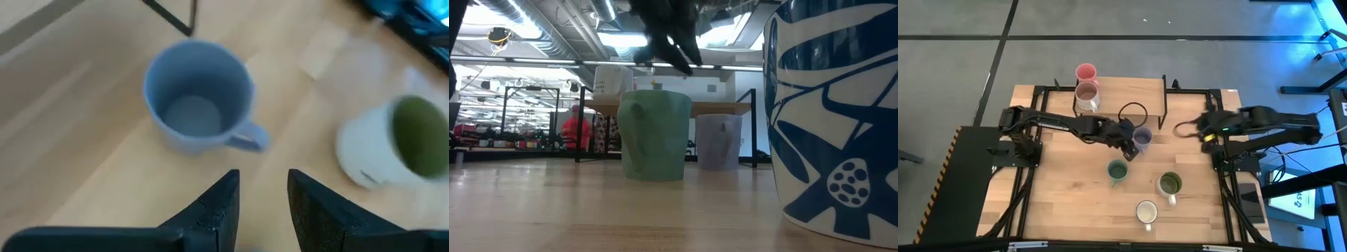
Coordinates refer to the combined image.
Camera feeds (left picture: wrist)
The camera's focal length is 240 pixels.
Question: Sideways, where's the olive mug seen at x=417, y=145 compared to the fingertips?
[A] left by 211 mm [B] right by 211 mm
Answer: B

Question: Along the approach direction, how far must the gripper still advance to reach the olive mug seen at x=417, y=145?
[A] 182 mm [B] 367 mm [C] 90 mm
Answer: A

